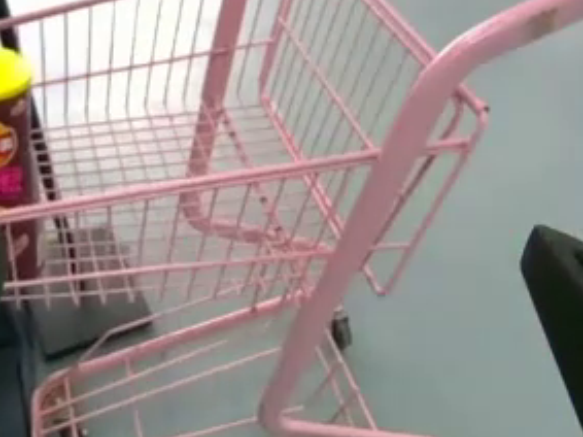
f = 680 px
**Question:** Quick one: depth of pixel (489,320)? Answer in meters. Digits only.
**Answer:** 1.37

**Question:** How far is pixel (118,365) from where the picture was taken? Answer in meters. Digits only.
**Answer:** 1.18

**Question:** Say the depth of pixel (246,341). Answer in meters. Digits only.
**Answer:** 1.27

